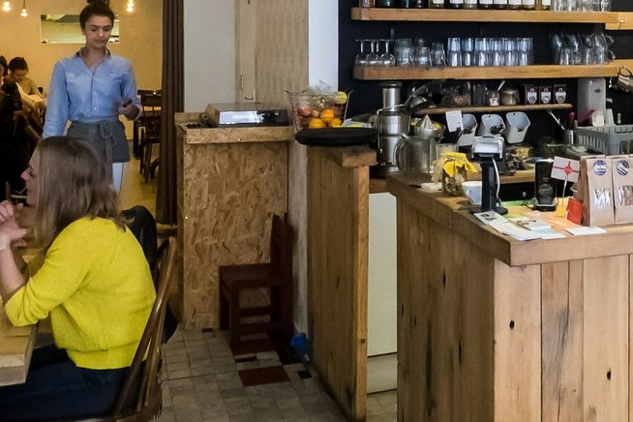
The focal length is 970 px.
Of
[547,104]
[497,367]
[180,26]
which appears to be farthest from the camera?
[180,26]

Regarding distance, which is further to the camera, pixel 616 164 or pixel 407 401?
pixel 407 401

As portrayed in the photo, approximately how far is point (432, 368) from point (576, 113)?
305 centimetres

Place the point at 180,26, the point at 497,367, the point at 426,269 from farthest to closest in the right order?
the point at 180,26 → the point at 426,269 → the point at 497,367

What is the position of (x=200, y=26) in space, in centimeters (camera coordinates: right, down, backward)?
(-92, -151, -803)

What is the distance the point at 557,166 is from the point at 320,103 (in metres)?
2.23

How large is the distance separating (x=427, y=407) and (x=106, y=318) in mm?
1022

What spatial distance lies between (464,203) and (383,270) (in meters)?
1.80

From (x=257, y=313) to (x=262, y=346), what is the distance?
18 cm

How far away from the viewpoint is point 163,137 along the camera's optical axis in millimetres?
8270

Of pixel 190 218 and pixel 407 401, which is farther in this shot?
pixel 190 218

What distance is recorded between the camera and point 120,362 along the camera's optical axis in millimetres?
3169

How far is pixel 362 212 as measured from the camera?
4.02 meters

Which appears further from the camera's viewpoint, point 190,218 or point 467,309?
point 190,218

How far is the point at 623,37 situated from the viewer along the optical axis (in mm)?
5573

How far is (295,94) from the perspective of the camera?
5151 millimetres

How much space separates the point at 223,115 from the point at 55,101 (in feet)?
4.05

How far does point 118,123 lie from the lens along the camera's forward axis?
6188 millimetres

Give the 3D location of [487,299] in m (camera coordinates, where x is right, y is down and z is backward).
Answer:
(0.44, 0.23, -2.46)

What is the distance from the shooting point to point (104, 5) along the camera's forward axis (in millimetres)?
5914

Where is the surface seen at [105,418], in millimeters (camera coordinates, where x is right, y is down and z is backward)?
(-630, 628, -3093)

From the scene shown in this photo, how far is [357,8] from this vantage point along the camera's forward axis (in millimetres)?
4897

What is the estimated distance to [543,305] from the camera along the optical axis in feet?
8.02
